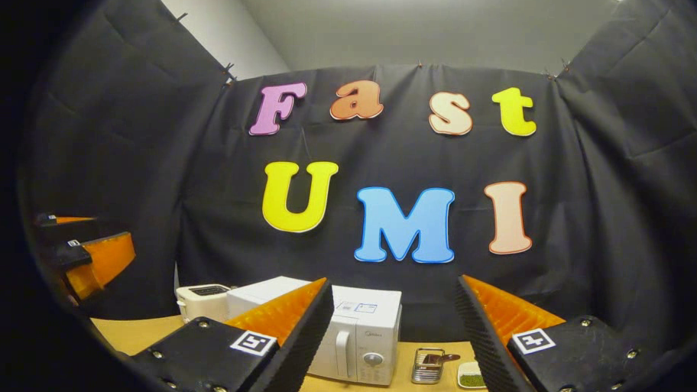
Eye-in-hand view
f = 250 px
the point at (538, 139) distance to camera (centimeters): 75.0
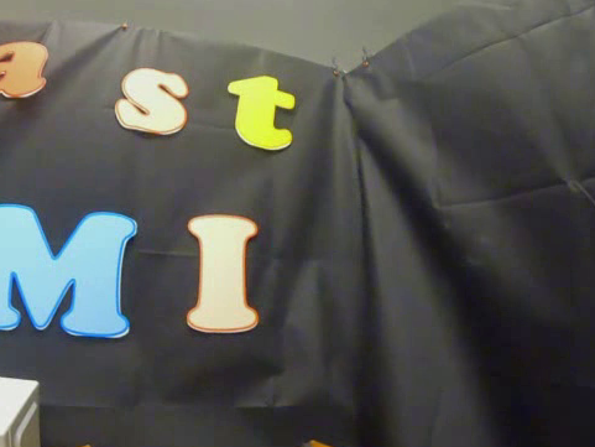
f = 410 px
the point at (302, 166) distance to camera (centimeters): 108.2
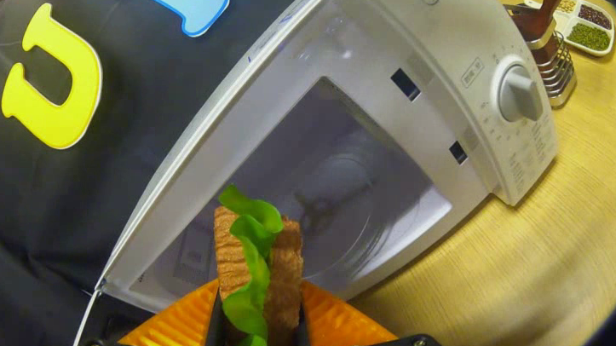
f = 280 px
the point at (469, 51) distance to camera (centimeters): 11.8
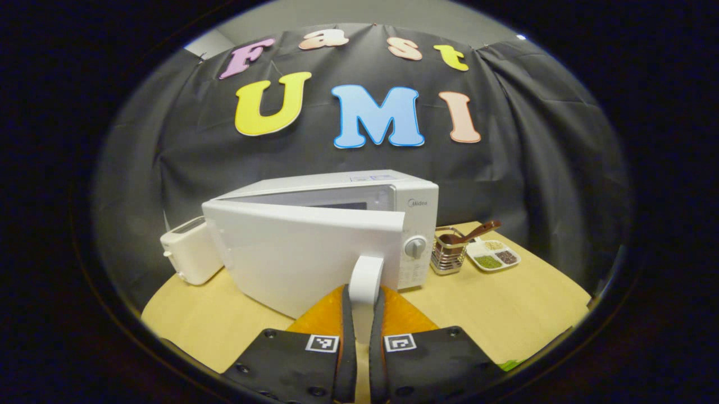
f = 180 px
the point at (333, 280) distance to camera (centimeters): 16.0
